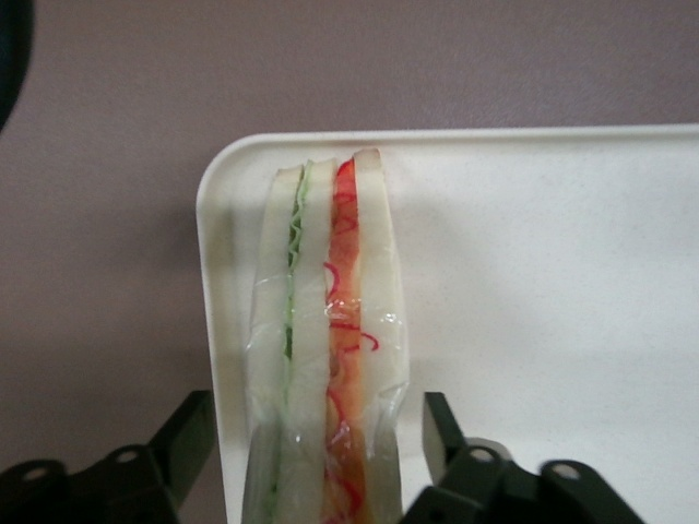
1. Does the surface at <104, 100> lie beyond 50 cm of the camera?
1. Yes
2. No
2
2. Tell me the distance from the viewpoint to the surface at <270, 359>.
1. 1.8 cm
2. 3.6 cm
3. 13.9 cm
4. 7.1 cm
3
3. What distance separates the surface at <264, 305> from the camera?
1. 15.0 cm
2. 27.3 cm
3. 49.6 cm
1
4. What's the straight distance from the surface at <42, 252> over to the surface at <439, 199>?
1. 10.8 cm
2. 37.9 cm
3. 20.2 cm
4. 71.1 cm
3
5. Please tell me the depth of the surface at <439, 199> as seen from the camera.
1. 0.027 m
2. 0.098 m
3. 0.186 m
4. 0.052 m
3
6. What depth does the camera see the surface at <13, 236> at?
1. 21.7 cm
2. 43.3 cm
1
